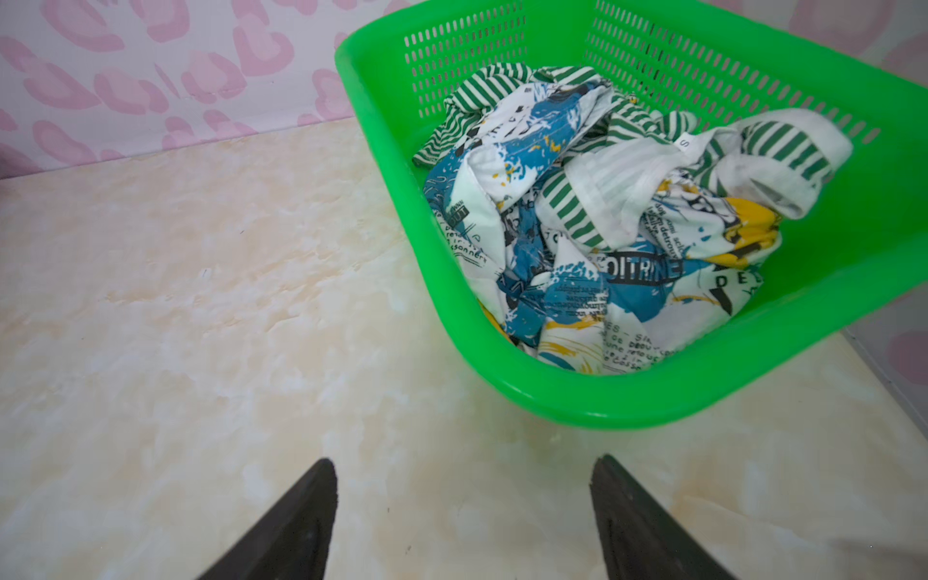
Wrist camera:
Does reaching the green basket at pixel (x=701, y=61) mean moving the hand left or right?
right
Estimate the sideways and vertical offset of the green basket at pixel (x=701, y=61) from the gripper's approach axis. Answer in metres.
right 0.176, up 0.120
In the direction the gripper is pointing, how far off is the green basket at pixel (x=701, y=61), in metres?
0.216
